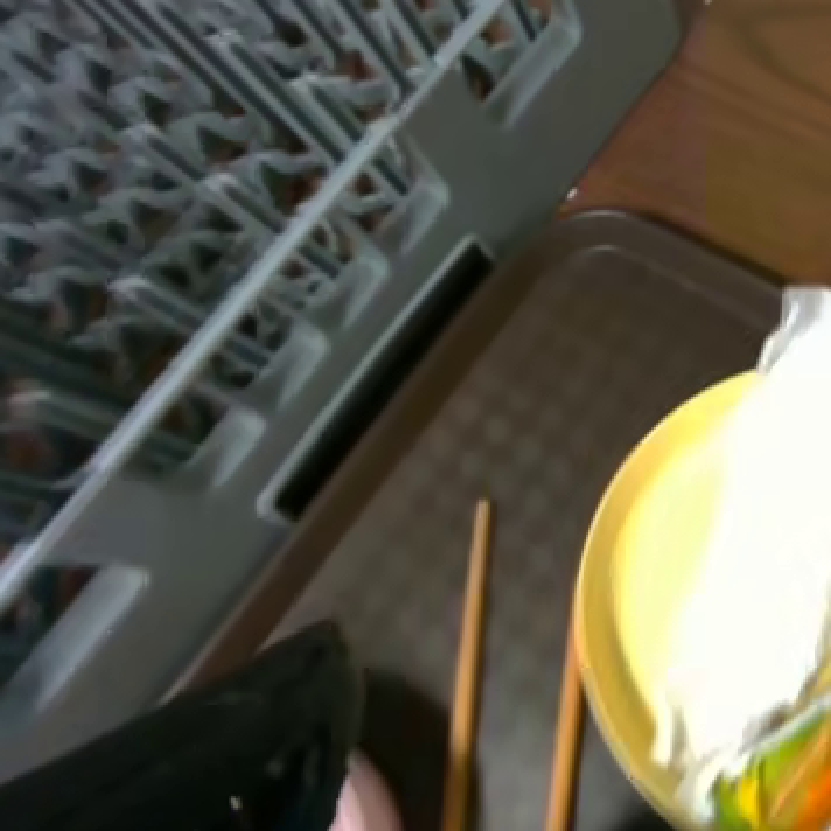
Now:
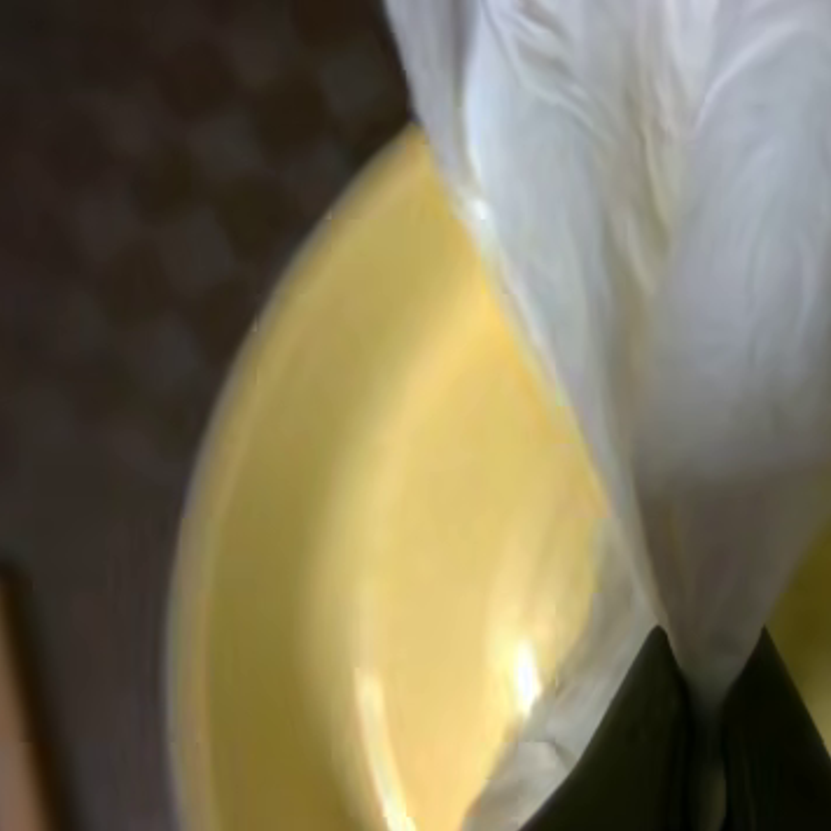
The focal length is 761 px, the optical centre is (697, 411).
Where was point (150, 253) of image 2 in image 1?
[589, 400]
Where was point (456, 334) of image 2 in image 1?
[704, 451]
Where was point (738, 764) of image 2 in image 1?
on the gripper
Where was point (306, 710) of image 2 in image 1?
[613, 572]
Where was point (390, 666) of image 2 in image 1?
[644, 565]
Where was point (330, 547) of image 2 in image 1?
[638, 514]
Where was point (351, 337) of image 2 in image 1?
[673, 442]
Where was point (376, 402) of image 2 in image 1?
[671, 467]
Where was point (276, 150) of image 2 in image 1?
[647, 376]
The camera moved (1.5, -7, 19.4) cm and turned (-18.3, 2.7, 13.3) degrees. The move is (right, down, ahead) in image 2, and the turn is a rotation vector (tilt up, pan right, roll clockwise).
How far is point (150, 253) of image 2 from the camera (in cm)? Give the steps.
In image 1: (589, 400)
Lens distortion: small
Corrected for the turn = (589, 400) rotated by (18.3, -2.7, -13.3) degrees = (516, 180)
Shift in x = 516 - 150 = 366 px
Pixels from centre = 516 - 697 = -181 px
Depth = (focal length * move right - pixels from centre * move ahead) / shift = (761 * 1.5 - (-181) * 19.4) / 366 = (1141.5 - (-3511.4)) / 366 = 4652.9 / 366 = 12.7 cm
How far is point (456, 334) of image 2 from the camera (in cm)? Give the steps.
In image 1: (704, 451)
Lens distortion: small
Corrected for the turn = (704, 451) rotated by (18.3, -2.7, -13.3) degrees = (648, 207)
Shift in x = 648 - 456 = 192 px
Pixels from centre = 648 - 697 = -49 px
Depth = (focal length * move right - pixels from centre * move ahead) / shift = (761 * 1.5 - (-49) * 19.4) / 192 = (1141.5 - (-950.6)) / 192 = 2092.1 / 192 = 10.9 cm
